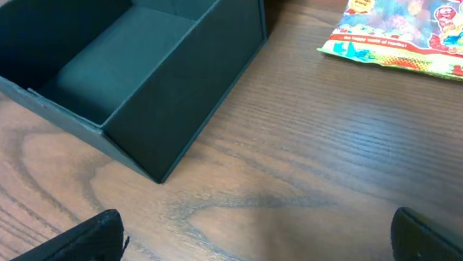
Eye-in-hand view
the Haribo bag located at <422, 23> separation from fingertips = 249 millimetres
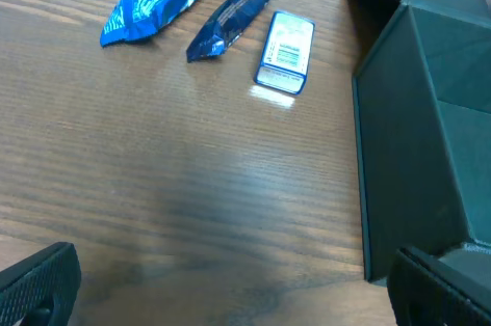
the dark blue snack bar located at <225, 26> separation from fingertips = 218 millimetres
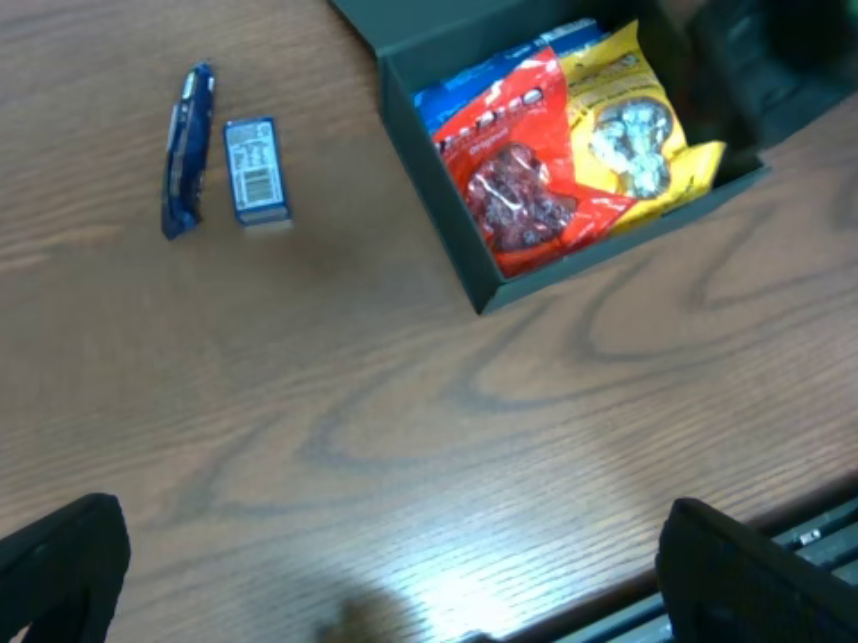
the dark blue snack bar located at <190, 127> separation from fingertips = 416 millimetres
